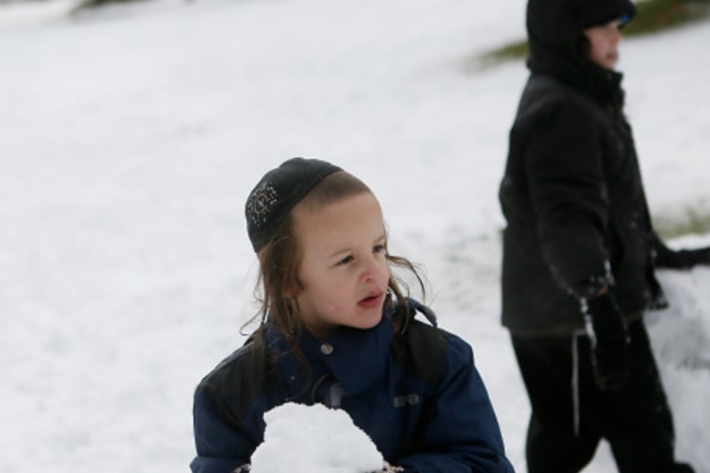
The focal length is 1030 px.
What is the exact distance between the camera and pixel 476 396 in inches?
82.6

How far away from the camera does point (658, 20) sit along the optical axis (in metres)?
15.7

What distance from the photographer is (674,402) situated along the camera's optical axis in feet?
12.0

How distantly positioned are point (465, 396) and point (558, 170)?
1.30m

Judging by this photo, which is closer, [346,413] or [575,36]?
[346,413]

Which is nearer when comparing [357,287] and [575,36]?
[357,287]

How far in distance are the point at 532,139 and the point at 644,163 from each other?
647 centimetres

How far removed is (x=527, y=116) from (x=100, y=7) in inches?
1384

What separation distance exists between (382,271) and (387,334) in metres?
0.13

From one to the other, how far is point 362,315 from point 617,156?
1.59 metres

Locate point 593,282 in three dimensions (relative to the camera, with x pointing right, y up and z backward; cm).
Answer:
(73, -14, -317)

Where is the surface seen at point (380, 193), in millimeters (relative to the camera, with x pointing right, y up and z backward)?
(237, 409, -9836)

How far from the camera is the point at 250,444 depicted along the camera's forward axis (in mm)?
2089

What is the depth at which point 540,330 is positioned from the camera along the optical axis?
134 inches

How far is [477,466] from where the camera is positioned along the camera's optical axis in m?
2.02

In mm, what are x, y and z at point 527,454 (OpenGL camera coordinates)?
(619, -783, -3686)

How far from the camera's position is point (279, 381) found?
208cm

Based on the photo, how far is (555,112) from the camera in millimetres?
3236

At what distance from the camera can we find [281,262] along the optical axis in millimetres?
2091

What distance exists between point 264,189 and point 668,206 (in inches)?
254
